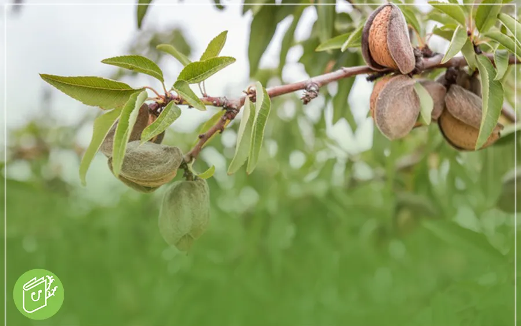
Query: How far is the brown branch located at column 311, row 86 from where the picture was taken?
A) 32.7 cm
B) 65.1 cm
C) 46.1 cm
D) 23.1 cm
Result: C
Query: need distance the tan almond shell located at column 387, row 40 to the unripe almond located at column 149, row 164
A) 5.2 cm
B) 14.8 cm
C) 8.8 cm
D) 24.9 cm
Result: B
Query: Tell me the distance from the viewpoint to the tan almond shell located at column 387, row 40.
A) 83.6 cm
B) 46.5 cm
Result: B
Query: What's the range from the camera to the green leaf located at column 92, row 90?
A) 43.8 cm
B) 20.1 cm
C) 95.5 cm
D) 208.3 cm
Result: A
